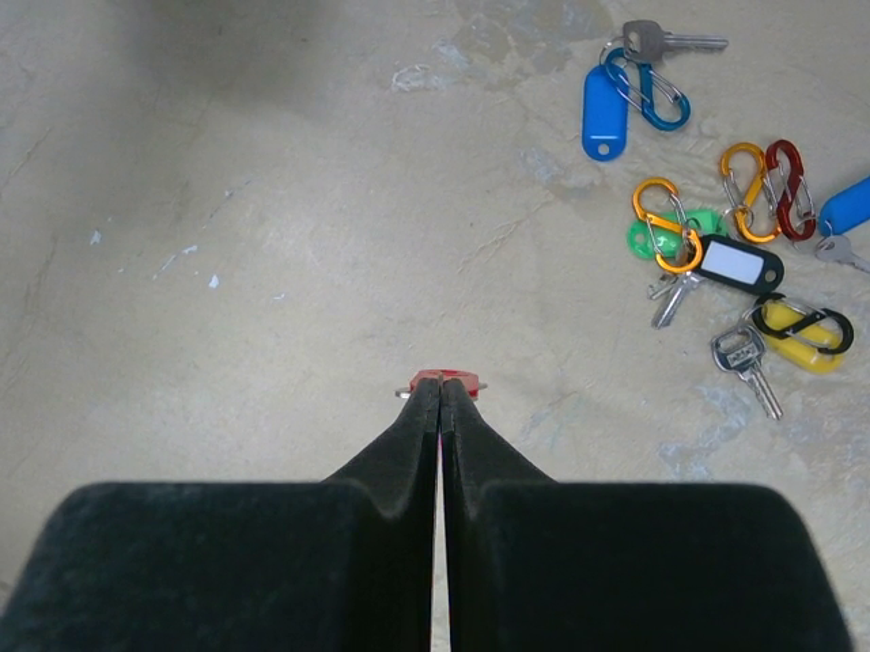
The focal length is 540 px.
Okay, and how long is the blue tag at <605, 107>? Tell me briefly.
Approximately 0.046 m.
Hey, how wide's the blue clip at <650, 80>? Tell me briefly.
I'd estimate 0.021 m.
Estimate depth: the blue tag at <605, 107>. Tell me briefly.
Roughly 0.269 m from the viewpoint.
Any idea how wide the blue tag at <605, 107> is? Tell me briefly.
Maybe 0.022 m.
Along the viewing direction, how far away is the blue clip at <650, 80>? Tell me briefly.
It's roughly 0.264 m from the lens.
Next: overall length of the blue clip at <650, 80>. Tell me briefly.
Roughly 0.053 m.
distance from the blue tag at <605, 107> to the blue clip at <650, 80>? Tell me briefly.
Roughly 0.025 m in a straight line.
